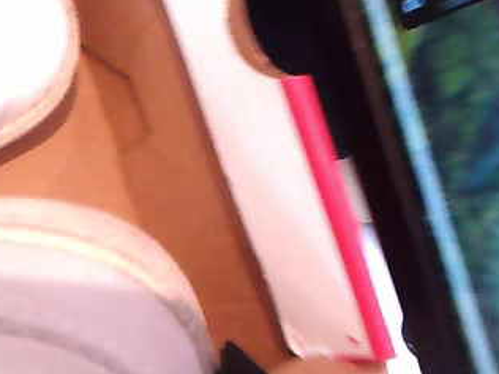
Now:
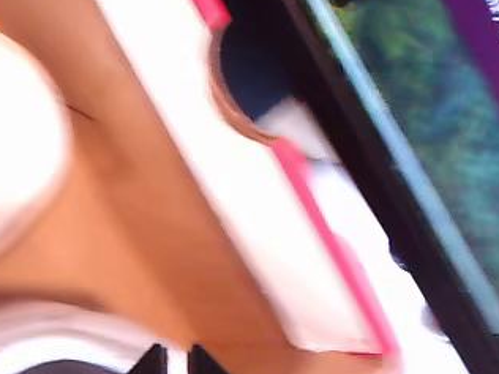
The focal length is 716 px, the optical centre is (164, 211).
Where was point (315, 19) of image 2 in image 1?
[373, 40]
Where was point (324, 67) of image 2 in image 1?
[372, 91]
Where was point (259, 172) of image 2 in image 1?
[275, 182]
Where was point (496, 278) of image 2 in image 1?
out of view
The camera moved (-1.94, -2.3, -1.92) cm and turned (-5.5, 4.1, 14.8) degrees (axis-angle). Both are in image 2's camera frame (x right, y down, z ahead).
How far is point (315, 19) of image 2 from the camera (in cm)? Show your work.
In image 1: (373, 40)
Lens distortion: small
With the camera's turn undone = (373, 40) rotated by (5.5, -4.1, -14.8) degrees = (265, -73)
Shift in y = -73 - 19 = -92 px
Pixels from centre = -73 - 211 = -284 px
Depth = (focal length * move down - pixels from centre * move ahead) / shift = (716 * (-2.3) - (-284) * (-1.92)) / (-92) = (-1646.8 - 545.28) / (-92) = -2192.08 / (-92) = 23.8 cm
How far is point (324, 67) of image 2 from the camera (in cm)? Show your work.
In image 1: (372, 91)
Lens distortion: small
With the camera's turn undone = (372, 91) rotated by (5.5, -4.1, -14.8) degrees = (276, -21)
Shift in y = -21 - 67 = -88 px
Pixels from centre = -21 - 211 = -232 px
Depth = (focal length * move down - pixels from centre * move ahead) / shift = (716 * (-2.3) - (-232) * (-1.92)) / (-88) = (-1646.8 - 445.44) / (-88) = -2092.24 / (-88) = 23.8 cm
